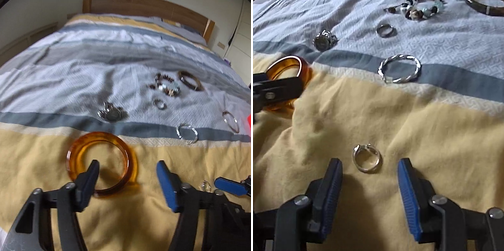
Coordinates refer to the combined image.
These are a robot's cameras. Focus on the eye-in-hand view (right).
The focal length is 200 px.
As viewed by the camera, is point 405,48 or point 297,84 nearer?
point 297,84

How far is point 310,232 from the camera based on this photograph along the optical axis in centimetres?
6.7

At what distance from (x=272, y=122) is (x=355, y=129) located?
9.1 centimetres

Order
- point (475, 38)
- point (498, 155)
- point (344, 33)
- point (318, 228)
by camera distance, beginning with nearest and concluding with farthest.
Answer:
point (318, 228), point (498, 155), point (475, 38), point (344, 33)

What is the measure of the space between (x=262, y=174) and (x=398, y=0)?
27.4cm

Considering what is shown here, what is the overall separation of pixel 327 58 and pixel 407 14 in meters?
0.112

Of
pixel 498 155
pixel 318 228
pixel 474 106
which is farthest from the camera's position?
pixel 474 106

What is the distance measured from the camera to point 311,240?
0.068 metres

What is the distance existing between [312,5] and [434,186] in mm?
374

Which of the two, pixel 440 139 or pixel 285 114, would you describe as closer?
pixel 440 139

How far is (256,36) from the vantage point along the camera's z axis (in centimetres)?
30.4

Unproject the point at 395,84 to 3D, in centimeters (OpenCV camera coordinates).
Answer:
(1.5, -3.4, 16.3)

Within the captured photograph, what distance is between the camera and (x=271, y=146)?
16.4 cm

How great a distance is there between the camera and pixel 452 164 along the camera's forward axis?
0.116m

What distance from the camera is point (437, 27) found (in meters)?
0.189

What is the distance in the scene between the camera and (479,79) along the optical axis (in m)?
0.144

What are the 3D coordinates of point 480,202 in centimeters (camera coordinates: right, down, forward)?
(6.1, 4.7, 9.8)

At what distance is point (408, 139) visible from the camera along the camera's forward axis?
0.135 meters

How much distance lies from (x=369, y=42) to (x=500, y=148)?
0.556ft

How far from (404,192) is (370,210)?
2.5 cm

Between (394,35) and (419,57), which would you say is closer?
(419,57)

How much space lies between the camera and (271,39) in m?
0.277

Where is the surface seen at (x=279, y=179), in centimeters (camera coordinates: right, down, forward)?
(-7.3, 4.1, 12.9)
